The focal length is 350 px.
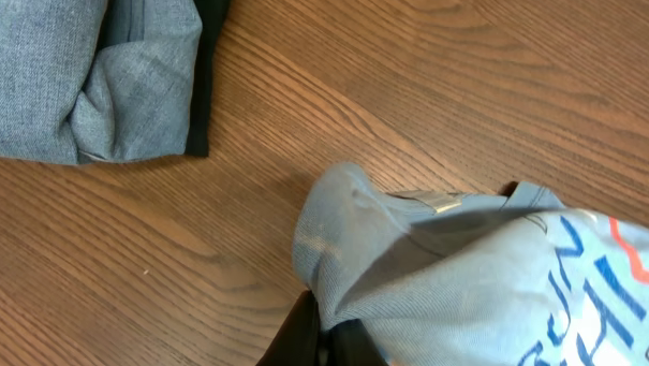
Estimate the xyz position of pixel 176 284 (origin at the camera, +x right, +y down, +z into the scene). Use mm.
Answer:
(-116, 80, 272)

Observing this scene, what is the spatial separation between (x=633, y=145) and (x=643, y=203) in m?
0.048

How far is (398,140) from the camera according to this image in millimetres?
284

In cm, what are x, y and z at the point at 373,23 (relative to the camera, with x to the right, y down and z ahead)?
(4.1, -13.4, 29.3)

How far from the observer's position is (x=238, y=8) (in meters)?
0.294

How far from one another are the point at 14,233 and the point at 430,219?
329mm

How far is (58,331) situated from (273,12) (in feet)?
1.010

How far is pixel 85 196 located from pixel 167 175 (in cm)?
6.9

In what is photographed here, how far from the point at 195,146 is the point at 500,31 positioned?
26.6 centimetres

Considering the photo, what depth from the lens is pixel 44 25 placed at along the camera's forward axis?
6.29 inches

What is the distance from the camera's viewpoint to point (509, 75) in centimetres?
28.9

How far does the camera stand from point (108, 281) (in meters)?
0.273

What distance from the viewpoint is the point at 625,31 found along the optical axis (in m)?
0.293

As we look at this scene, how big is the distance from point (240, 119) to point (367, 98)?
4.13 inches

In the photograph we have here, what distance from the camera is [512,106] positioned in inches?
11.28

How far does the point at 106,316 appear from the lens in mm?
270

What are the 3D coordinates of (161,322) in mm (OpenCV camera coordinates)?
(-127, 109, 270)

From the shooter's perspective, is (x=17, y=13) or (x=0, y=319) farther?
(x=0, y=319)

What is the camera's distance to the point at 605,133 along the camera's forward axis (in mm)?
285

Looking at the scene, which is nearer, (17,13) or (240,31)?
(17,13)

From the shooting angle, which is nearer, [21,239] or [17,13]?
[17,13]
